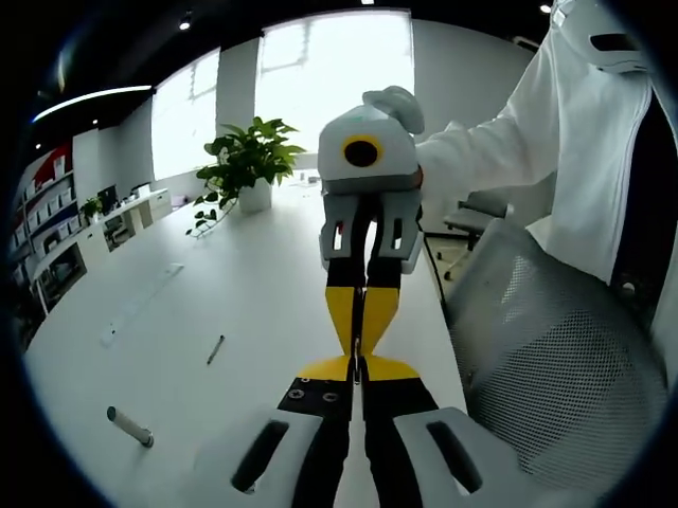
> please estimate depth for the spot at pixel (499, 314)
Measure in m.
0.240
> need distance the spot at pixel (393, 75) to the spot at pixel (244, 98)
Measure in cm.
172.8
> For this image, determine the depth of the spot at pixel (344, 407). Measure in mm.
65
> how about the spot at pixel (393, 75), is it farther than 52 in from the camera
yes
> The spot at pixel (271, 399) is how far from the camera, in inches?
7.8
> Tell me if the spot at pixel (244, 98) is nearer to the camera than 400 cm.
yes
